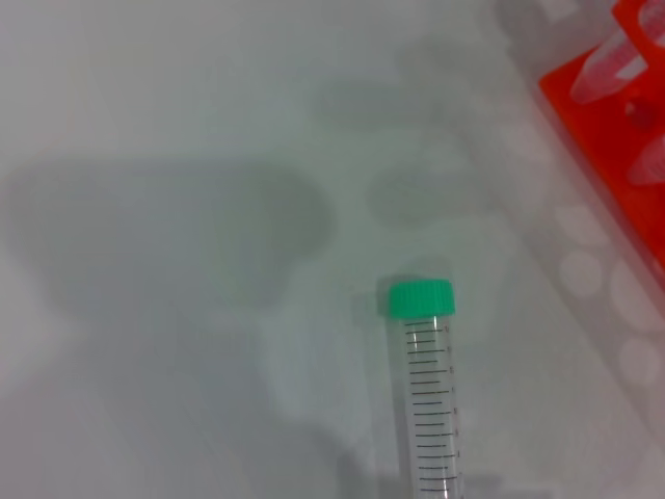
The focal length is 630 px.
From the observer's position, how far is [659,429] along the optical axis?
0.225 metres

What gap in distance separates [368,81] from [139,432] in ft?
0.474

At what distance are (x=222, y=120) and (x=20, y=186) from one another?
0.069 metres

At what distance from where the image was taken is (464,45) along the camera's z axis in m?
0.245

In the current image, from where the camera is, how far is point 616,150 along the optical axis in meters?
0.234

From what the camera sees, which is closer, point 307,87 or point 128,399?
point 128,399

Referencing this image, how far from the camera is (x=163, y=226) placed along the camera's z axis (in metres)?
0.210

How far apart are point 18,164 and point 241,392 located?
10.3 centimetres

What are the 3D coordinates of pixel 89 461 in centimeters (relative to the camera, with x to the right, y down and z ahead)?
(-7.0, 6.2, 19.0)

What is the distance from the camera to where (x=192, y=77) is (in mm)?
222

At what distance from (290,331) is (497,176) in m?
0.097

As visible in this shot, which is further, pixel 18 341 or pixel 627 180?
pixel 627 180

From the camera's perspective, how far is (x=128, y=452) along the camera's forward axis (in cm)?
19.3

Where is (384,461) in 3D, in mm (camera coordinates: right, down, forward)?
(19, 68, 206)

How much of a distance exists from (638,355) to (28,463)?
0.677 ft

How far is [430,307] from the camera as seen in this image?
205mm

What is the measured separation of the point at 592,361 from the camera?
0.228 meters

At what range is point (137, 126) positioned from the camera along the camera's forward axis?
215 mm

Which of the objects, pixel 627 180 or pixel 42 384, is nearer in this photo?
pixel 42 384

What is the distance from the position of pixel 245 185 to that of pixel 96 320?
6.5 cm

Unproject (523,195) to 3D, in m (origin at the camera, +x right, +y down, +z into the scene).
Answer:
(0.074, -0.021, 0.237)
